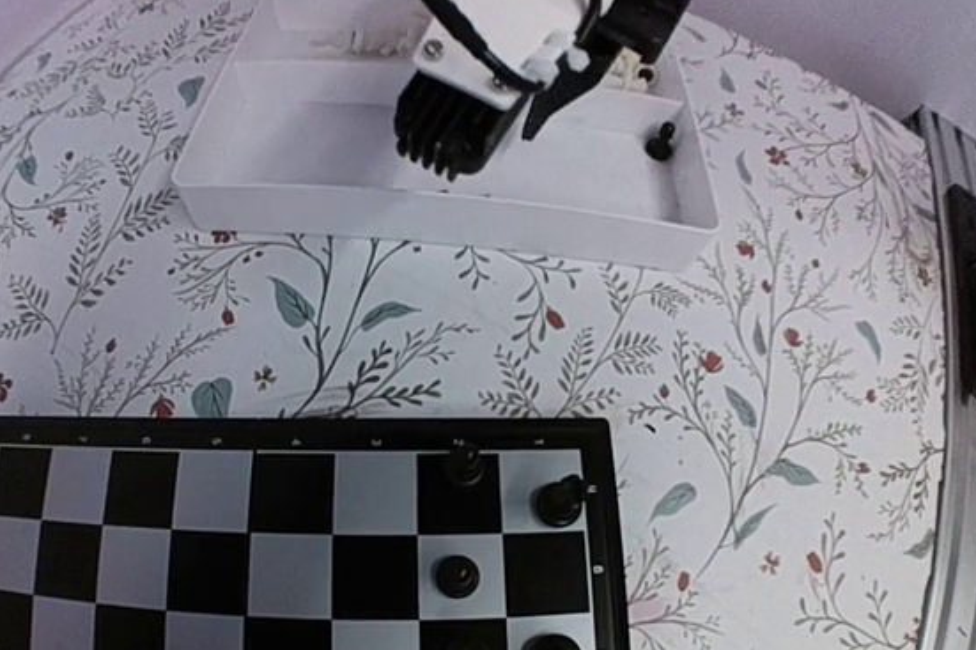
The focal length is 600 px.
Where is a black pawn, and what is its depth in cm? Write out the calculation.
Position in the image: (558, 500)
Edges: (534, 501), (583, 501)
Span in pixels = 583 - 534 = 49 px
Actual span ≈ 1.9 cm
Depth = focal length × actual span / span in pixels = 600 × 1.9 / 49 = 23.3 cm
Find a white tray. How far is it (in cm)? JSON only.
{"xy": [291, 146], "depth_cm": 30.3}
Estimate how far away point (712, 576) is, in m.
0.24
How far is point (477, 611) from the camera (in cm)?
20.9
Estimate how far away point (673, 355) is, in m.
0.28
